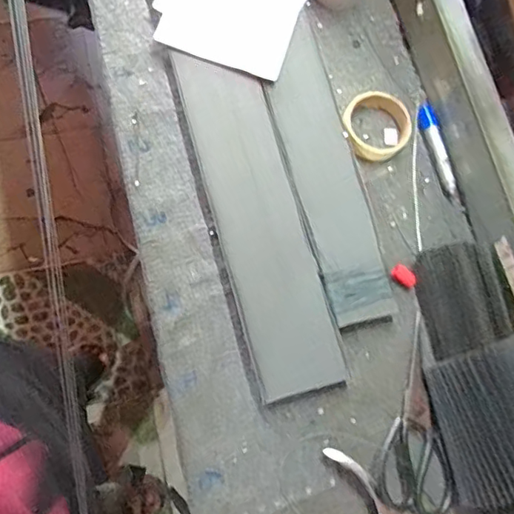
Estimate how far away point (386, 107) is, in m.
0.676
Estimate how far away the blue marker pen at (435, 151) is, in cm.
69.3
